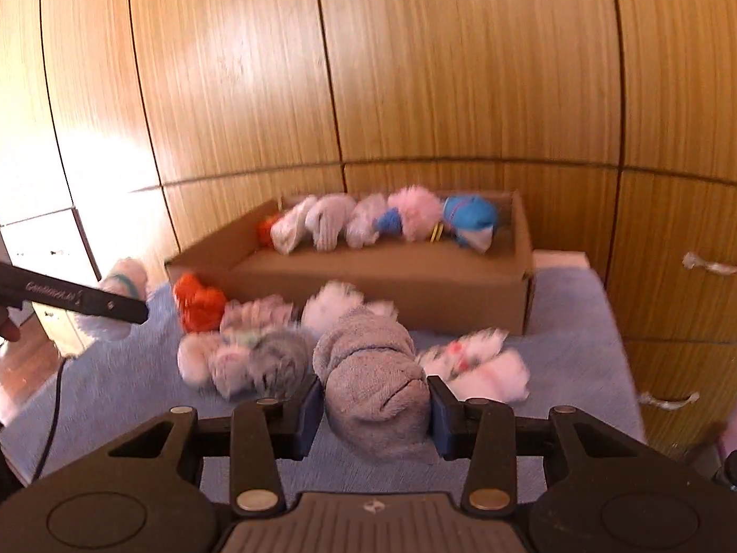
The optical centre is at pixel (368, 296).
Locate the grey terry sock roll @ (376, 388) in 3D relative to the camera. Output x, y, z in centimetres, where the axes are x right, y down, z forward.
(0.3, 2.9, 11.3)
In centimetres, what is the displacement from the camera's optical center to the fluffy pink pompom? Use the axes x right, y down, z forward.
(5.6, -8.3, 40.0)
